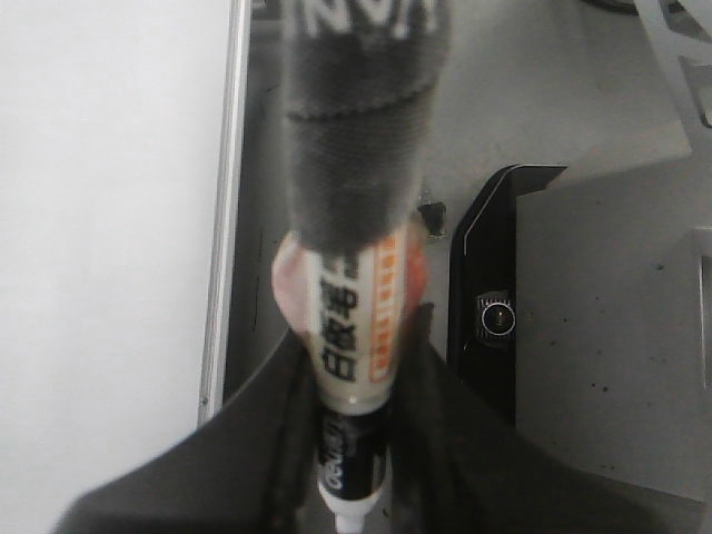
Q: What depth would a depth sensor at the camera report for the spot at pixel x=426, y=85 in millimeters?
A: I'd estimate 71 millimeters.
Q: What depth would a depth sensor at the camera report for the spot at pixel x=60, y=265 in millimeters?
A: I'd estimate 292 millimeters.
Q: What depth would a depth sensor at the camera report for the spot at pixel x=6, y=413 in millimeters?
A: I'd estimate 272 millimeters.
